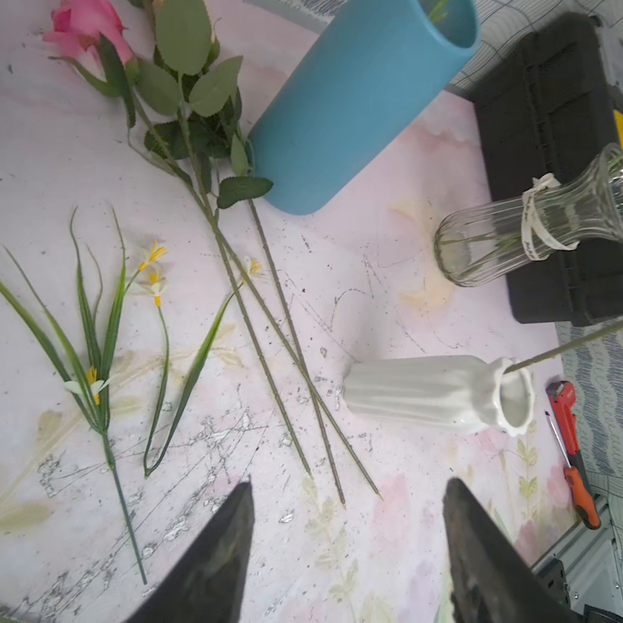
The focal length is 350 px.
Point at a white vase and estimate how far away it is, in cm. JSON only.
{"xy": [455, 392], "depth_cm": 25.6}
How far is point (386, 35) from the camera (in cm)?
19.9
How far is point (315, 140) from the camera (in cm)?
27.0
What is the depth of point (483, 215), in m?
0.438
